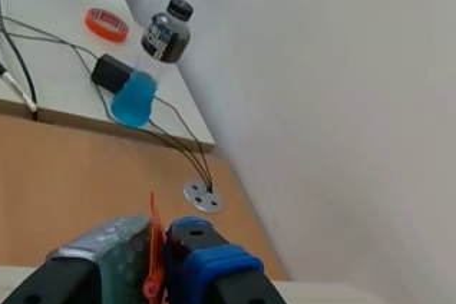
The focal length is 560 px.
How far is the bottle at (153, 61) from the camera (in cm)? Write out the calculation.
Actual size ≈ 22.7 cm
Opposite edges: (123, 123), (184, 1)
Apparent size = √((184 - 123)² + (123 - 1)²) = 136 px
Distance from the camera = focal length × actual size / apparent size = 560 × 22.7 / 136 = 93.5 cm
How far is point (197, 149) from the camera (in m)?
1.033
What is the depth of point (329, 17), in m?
0.869
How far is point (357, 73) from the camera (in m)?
0.816
